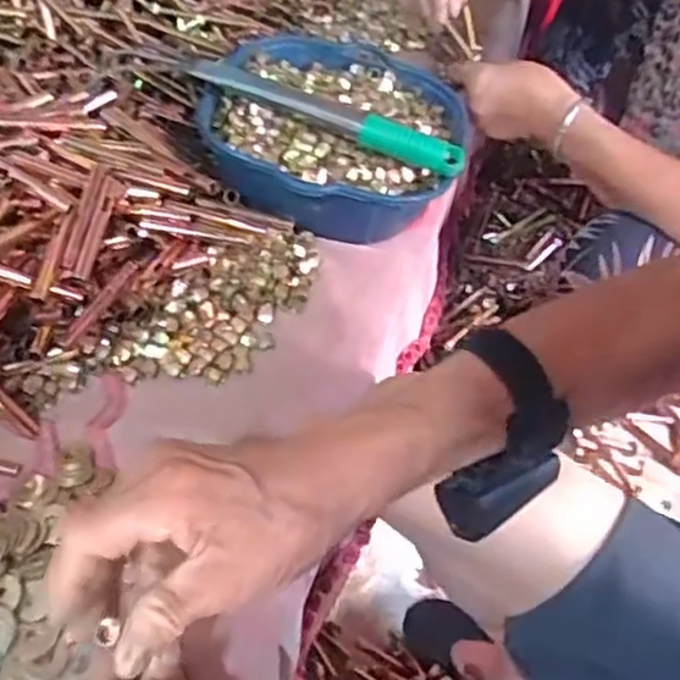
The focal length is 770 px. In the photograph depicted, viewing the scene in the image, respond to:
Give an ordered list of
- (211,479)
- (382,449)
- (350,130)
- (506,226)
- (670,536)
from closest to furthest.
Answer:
(211,479), (382,449), (670,536), (350,130), (506,226)

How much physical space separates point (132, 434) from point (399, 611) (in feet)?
1.760

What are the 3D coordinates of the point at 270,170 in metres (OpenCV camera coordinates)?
(-0.056, -0.135, 0.604)

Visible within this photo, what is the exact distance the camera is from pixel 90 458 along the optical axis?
0.500m

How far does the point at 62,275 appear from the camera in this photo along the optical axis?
1.742 ft

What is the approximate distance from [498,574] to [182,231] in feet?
1.094

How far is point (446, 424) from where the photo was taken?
0.370 metres

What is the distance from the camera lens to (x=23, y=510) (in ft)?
1.537

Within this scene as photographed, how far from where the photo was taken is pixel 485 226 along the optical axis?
1.206 metres

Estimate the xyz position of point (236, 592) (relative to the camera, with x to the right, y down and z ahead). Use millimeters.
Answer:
(-45, 107, 334)

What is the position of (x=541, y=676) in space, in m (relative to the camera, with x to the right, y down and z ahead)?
(0.134, 0.226, 0.544)

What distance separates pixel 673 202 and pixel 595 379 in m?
0.404

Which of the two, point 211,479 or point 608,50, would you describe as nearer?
point 211,479

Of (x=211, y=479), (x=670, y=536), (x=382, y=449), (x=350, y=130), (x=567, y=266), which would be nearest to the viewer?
(x=211, y=479)

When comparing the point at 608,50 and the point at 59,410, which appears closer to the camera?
the point at 59,410

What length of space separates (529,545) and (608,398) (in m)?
0.134

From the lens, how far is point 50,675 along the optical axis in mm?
412

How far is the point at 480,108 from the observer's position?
77.6 centimetres

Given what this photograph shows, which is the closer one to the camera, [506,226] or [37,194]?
[37,194]

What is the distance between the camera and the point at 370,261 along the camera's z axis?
25.99 inches

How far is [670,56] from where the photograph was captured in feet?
2.915

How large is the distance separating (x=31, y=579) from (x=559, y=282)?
20.86 inches

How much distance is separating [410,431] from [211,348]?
243mm
